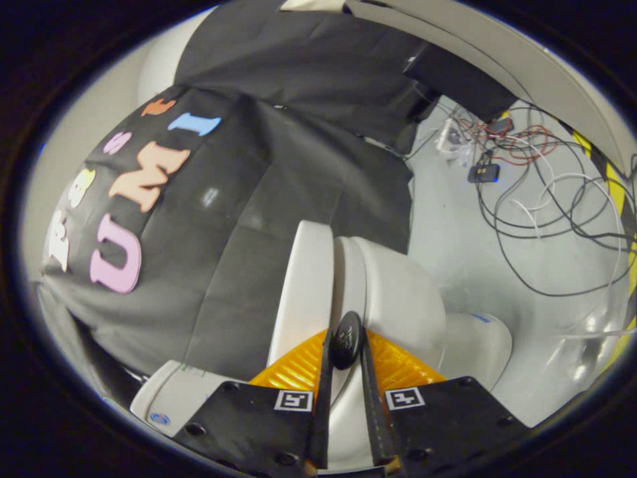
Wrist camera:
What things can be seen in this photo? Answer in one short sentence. There are colourful letters on black cloth, a white toilet-like fixture, tangled cables on a grey floor, and a gripper with orange parts.
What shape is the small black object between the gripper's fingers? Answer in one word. Oval
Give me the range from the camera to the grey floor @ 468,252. 514 mm.
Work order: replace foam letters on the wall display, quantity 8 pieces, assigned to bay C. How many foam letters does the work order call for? 8 pieces
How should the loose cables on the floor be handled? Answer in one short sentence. Untangle them gently without pulling on the connectors, and keep them clear of the robot's path.
